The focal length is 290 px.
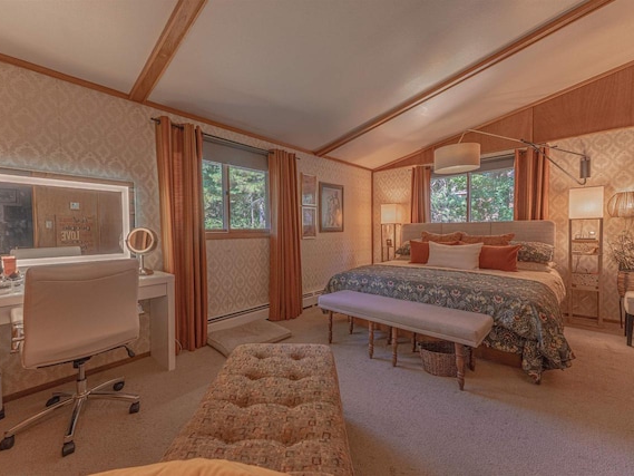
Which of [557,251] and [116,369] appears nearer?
[116,369]

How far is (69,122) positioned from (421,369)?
3.39 metres

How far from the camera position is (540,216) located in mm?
3914

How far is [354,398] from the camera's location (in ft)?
6.67

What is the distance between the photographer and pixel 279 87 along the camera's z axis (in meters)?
2.68

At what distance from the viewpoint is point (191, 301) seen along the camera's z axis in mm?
2747

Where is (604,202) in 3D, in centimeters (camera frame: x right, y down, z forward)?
(331, -41, 356)

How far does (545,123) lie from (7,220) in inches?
220

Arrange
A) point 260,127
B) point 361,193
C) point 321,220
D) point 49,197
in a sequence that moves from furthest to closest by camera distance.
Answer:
1. point 361,193
2. point 321,220
3. point 260,127
4. point 49,197

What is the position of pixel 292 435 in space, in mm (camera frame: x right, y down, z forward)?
(-92, 712, 1058)

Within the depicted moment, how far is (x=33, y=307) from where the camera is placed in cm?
144

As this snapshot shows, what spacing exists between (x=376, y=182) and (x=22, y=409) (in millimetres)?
5258

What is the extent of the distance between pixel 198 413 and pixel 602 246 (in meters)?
4.39

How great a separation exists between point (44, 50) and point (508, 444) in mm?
3701

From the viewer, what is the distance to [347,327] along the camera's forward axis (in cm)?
344

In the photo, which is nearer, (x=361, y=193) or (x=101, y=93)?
(x=101, y=93)

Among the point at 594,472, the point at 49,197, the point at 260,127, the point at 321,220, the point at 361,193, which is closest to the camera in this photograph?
the point at 594,472

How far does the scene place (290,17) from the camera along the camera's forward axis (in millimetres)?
1972

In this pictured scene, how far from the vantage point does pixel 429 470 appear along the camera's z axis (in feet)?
4.73

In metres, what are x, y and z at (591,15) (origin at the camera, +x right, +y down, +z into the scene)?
(2.17, -1.77, 2.45)

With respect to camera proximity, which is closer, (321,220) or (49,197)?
(49,197)

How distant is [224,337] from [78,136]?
214 centimetres

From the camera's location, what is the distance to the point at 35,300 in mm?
1434
